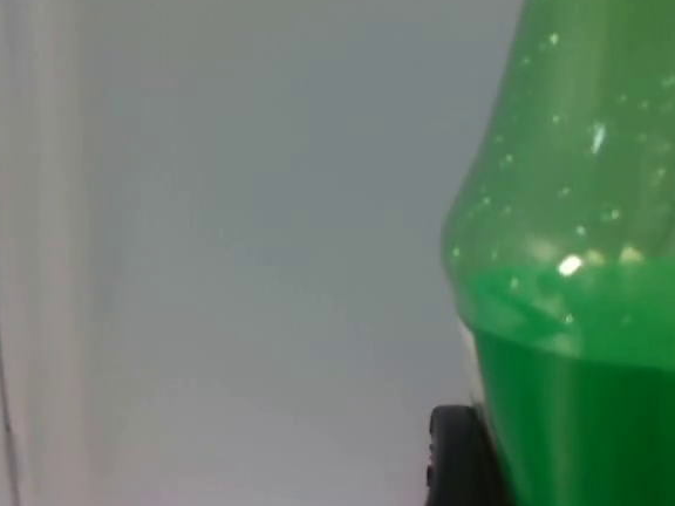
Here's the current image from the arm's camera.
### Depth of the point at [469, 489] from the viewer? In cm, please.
Somewhere near 8.4 cm.

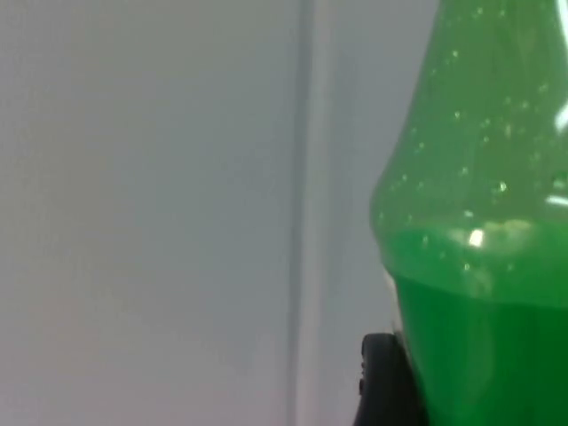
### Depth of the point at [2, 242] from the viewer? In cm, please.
Somewhere near 31.9 cm.

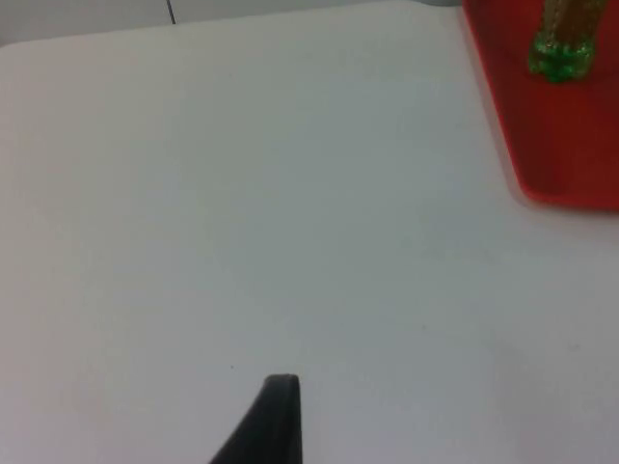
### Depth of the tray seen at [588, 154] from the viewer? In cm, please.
Somewhere near 55.7 cm.

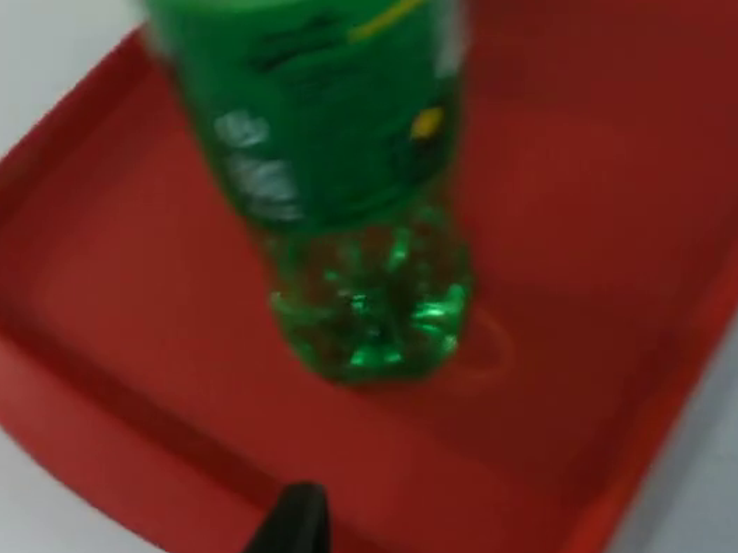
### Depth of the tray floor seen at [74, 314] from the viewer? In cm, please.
Somewhere near 30.4 cm.

